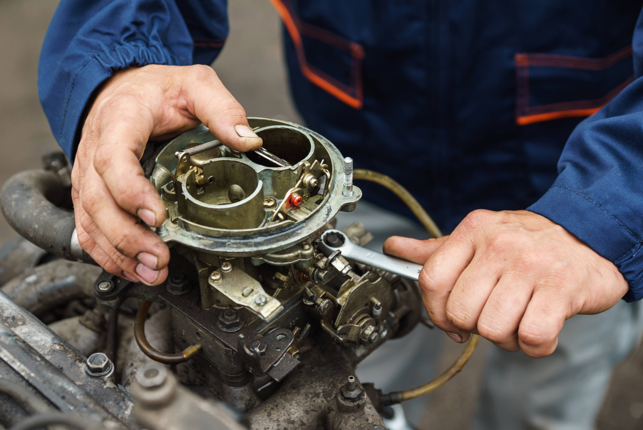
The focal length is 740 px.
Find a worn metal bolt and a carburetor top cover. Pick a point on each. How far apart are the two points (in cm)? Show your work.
Worn metal bolt: at (348, 177), depth ≈ 51.9 cm
Carburetor top cover: at (251, 191), depth ≈ 53.3 cm
Offset across the image ≈ 7.0 cm
Depth offset = 53.3 - 51.9 = 1.4 cm
Total distance = √(offset across the image² + depth offset²) = √(7.0² + 1.4²) = 7.1 cm
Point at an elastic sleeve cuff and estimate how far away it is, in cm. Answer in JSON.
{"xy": [96, 79], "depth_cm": 60.6}
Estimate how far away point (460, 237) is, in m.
0.554
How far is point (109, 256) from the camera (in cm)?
54.1
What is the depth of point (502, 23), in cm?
75.4
